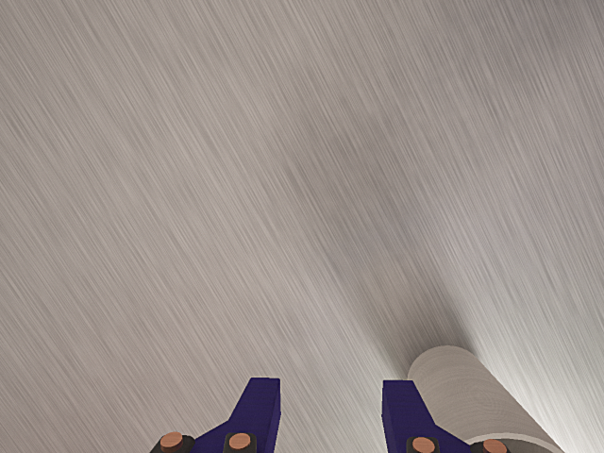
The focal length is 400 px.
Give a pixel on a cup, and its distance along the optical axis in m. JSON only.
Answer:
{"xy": [475, 402], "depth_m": 0.209}

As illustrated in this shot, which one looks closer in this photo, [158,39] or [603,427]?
[158,39]

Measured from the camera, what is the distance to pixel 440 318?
283 mm

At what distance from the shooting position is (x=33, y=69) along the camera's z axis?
0.909 ft

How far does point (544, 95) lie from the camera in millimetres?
246

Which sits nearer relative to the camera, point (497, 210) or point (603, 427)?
point (497, 210)

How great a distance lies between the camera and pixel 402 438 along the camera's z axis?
90mm

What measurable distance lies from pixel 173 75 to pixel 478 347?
0.29 metres

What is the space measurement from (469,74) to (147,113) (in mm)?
215

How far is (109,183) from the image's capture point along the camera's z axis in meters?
0.29

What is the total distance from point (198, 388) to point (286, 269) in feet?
0.40

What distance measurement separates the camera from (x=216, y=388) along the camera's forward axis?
0.31 meters

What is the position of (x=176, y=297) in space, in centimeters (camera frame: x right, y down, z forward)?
(-9.4, 5.4, 30.1)

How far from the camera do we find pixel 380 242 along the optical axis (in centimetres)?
27.6

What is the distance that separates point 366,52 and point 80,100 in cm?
19.7

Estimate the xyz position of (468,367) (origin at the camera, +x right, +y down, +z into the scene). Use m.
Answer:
(0.107, 0.091, 0.250)

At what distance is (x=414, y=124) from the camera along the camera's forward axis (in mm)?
258
